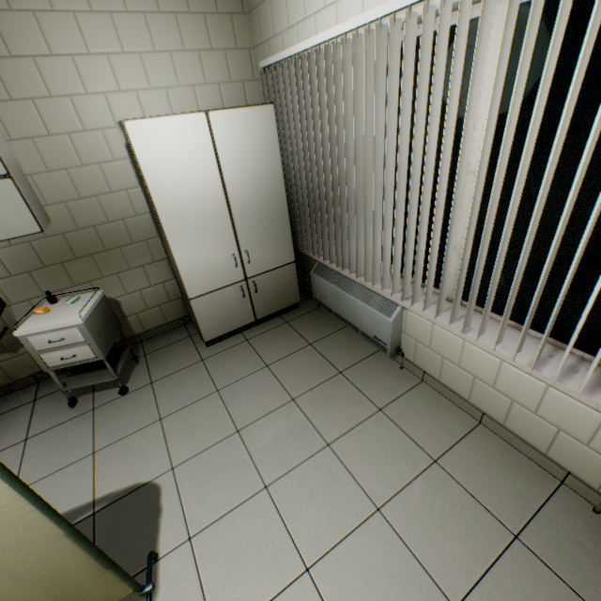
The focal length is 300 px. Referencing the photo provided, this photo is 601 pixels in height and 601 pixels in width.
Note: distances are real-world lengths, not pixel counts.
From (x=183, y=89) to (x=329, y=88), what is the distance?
58.7 inches

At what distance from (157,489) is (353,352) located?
1895 millimetres

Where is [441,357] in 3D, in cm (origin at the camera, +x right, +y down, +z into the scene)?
(107, 43, 227)

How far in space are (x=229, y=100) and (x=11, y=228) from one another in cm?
217

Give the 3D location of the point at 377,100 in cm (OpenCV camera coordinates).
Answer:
(47, -120, 181)

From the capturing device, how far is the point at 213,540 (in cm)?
174

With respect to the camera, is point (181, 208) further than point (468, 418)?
Yes

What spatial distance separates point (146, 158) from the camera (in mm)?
2252

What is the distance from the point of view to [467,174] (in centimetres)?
175

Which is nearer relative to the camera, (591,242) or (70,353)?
(591,242)

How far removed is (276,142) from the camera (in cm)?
271

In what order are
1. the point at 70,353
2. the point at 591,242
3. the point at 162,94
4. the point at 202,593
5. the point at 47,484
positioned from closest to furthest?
the point at 591,242
the point at 202,593
the point at 47,484
the point at 70,353
the point at 162,94

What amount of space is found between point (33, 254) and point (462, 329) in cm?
351

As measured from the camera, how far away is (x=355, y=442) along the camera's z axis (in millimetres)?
2143

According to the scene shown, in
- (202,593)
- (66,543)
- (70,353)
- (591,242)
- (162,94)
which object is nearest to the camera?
(66,543)

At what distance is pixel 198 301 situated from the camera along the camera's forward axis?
2.94 metres

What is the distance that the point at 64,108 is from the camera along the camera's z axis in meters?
2.40

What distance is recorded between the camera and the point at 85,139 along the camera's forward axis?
2543 millimetres

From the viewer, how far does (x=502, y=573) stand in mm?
1482

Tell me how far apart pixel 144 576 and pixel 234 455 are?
751 mm

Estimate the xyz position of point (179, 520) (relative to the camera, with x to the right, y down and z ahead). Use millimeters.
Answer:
(-742, 1354, 1848)

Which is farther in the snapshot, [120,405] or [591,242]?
[120,405]

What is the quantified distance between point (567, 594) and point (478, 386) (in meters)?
1.03
